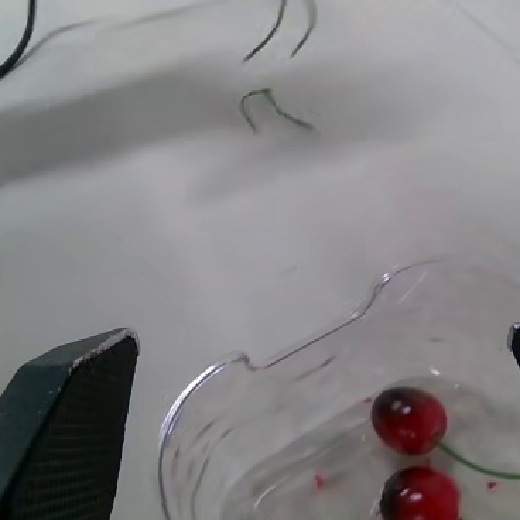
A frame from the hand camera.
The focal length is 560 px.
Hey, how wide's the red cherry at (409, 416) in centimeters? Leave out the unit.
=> 3.0
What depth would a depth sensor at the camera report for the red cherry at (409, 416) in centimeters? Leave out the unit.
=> 22.2
